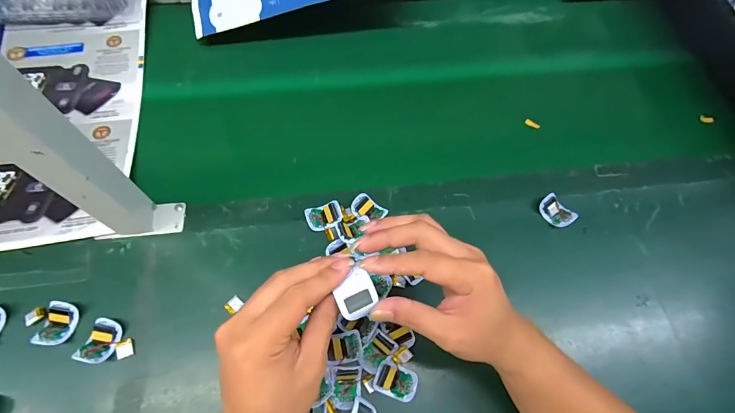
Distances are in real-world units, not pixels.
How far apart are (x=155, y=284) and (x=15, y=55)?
0.455 metres

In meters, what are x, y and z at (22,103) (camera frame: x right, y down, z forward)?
(-0.243, -0.073, 0.258)

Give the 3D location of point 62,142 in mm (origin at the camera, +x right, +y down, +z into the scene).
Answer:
(-243, -51, 292)

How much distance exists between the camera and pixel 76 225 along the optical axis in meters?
0.433

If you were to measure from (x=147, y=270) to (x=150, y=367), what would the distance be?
0.347 feet

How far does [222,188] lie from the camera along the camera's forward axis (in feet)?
2.086

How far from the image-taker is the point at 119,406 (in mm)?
358

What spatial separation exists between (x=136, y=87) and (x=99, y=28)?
0.454 feet

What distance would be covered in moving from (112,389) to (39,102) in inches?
10.78

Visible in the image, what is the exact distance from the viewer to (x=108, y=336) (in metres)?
0.383

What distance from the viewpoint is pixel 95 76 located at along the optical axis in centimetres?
55.1

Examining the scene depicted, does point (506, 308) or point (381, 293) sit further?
point (381, 293)

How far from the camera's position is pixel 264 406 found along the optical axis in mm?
242

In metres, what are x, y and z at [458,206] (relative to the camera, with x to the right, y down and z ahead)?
(0.117, 0.000, 0.471)

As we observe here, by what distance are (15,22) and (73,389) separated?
0.573 m

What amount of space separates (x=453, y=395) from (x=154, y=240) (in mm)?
378

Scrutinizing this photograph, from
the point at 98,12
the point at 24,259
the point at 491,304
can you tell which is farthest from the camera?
the point at 98,12

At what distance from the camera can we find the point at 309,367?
10.08 inches

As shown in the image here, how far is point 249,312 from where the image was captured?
0.252 meters

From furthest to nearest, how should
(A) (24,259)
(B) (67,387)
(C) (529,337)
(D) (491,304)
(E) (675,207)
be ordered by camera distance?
(E) (675,207)
(A) (24,259)
(B) (67,387)
(C) (529,337)
(D) (491,304)

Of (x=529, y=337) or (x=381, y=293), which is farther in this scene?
(x=381, y=293)

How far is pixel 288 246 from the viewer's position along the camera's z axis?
440 millimetres

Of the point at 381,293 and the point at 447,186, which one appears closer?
the point at 381,293
